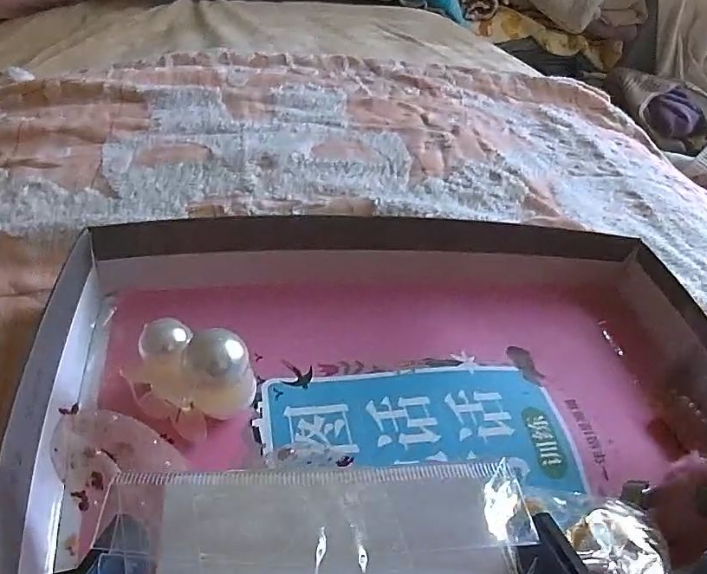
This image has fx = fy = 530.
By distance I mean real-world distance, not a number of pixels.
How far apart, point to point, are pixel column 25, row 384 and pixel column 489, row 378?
approx. 18.3 centimetres

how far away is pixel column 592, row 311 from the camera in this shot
approx. 27.9 centimetres

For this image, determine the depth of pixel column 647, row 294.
approx. 27.6 centimetres

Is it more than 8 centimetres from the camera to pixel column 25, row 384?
yes

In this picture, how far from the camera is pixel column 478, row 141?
approx. 45.2 centimetres

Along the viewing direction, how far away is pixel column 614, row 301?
approx. 28.8 centimetres

